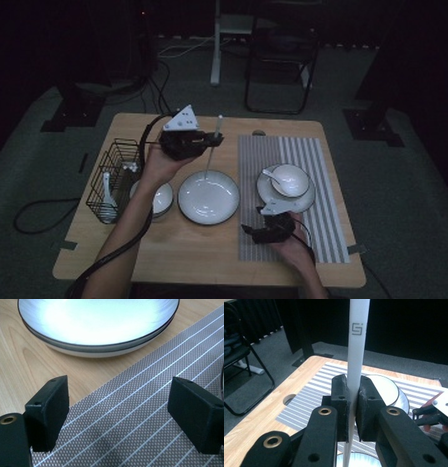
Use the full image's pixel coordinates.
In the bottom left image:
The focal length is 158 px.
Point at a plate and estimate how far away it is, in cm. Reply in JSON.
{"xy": [98, 320], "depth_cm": 19.3}
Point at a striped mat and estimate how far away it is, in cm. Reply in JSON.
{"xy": [138, 427], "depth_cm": 13.2}
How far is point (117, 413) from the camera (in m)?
0.139
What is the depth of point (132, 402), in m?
0.144
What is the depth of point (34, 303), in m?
0.190
